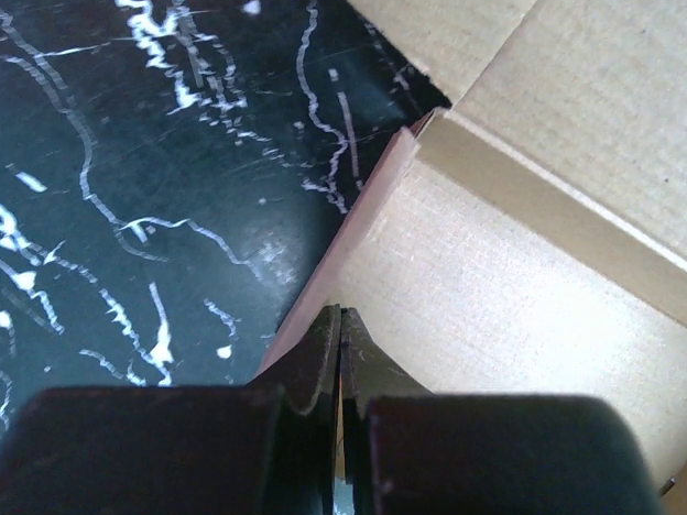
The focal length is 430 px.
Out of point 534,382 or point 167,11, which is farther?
point 534,382

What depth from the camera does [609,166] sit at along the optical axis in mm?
144

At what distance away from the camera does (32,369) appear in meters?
0.178

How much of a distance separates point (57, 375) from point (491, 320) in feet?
0.589

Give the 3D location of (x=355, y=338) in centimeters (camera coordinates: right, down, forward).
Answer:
(0.3, 2.1, 10.9)

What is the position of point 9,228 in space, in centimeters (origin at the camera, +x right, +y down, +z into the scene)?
(-12.7, -1.1, 16.2)

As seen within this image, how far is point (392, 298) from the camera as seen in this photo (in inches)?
6.46

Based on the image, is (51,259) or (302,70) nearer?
(302,70)

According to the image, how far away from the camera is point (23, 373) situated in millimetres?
178

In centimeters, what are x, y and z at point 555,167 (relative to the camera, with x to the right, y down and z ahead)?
(7.1, -3.0, 14.3)

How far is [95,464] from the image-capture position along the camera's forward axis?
1.18 inches

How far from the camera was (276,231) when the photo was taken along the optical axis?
0.159 m

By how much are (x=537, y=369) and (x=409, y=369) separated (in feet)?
0.170

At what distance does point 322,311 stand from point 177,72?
9.5 centimetres

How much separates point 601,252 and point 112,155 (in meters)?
0.178

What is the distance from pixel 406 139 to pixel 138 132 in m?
0.094

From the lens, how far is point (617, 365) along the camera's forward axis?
0.170 m

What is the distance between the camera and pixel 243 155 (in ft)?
0.500

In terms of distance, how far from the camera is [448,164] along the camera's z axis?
0.147m

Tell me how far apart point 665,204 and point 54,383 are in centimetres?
24.8
